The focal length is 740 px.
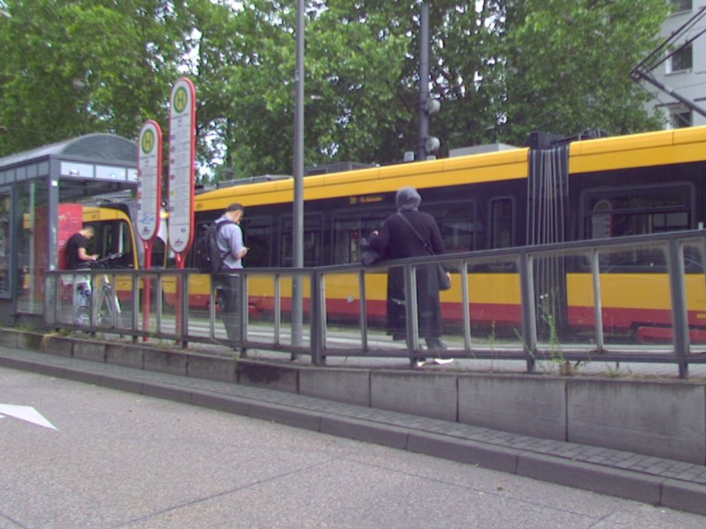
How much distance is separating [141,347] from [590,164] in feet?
23.4

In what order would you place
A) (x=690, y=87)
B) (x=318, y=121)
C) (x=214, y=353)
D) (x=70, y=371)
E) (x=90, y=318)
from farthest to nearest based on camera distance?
(x=690, y=87) → (x=318, y=121) → (x=90, y=318) → (x=70, y=371) → (x=214, y=353)

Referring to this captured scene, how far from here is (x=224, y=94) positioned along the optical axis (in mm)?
38977

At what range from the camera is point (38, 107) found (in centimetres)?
3441

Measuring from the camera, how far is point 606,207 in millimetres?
13545

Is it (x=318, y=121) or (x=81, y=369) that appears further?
(x=318, y=121)

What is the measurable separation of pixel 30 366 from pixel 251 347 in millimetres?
4323

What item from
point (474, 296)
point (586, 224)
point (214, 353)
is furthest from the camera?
point (586, 224)

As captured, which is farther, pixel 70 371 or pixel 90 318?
pixel 90 318

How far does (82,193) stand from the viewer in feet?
50.4

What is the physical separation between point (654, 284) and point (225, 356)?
6234mm

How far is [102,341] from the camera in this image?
10475mm

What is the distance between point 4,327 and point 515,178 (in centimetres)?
911

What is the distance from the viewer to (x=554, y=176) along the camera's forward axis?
12.0 metres

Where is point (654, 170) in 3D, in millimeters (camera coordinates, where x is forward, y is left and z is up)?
(10608, -4493, 1363)

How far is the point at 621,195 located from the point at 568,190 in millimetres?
992

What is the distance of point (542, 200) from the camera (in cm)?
1215

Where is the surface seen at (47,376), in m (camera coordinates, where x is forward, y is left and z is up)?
(10.21, 3.97, -1.43)

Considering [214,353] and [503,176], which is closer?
[214,353]

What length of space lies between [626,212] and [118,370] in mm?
9039

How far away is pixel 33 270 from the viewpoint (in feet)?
41.6

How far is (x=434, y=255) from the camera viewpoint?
650cm

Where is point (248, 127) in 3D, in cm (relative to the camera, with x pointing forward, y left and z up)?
(3096, 421, 553)
